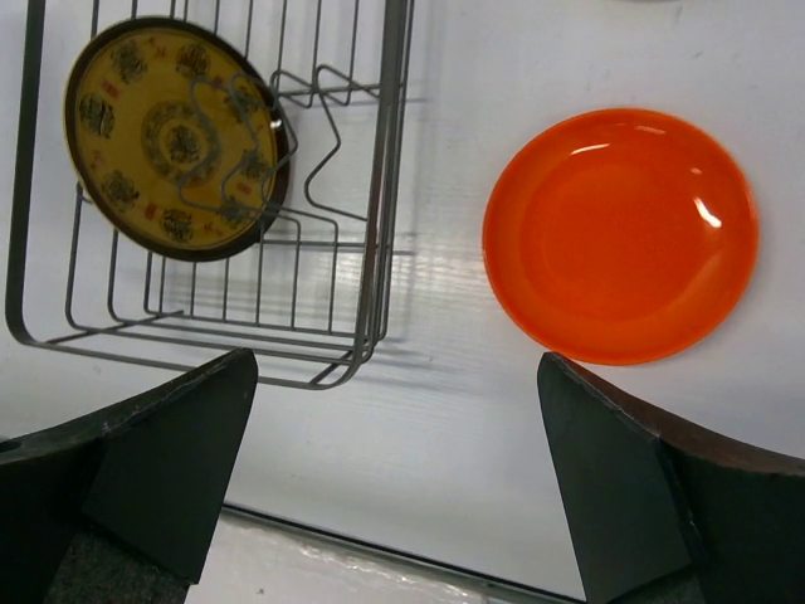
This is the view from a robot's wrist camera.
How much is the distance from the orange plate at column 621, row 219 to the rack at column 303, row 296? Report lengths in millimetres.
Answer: 226
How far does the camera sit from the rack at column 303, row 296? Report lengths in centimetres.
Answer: 37.1
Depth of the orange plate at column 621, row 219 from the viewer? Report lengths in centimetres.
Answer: 29.6
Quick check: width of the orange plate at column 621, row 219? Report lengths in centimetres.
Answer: 15.1
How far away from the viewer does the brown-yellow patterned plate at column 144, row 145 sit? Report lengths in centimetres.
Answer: 30.4
